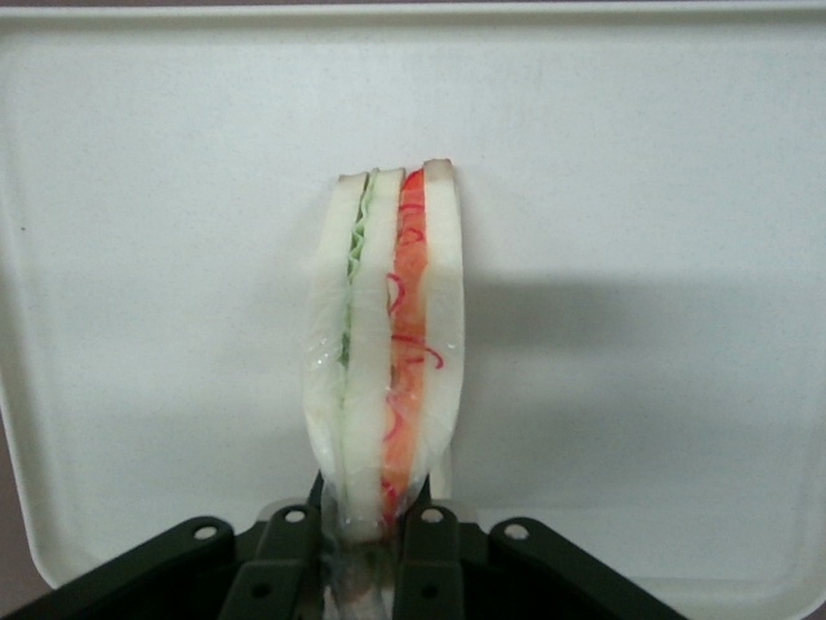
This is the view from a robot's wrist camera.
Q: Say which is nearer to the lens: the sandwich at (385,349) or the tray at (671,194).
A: The sandwich
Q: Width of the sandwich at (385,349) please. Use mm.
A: 45 mm
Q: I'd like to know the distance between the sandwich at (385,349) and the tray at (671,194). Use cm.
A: 14.0 cm
